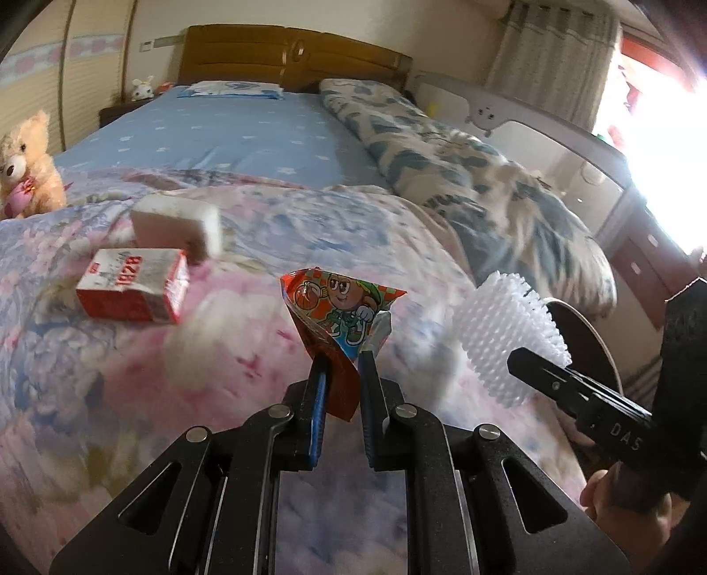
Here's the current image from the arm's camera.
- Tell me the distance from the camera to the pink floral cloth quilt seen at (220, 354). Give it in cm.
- around 16.1 cm
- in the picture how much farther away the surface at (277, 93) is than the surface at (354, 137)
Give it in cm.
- around 41.7 cm
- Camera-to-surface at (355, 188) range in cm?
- around 46.6 cm
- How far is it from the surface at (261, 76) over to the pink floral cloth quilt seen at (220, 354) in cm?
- around 214.9 cm
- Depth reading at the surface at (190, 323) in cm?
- around 16.9 cm
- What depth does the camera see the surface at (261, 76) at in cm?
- around 149.0 cm
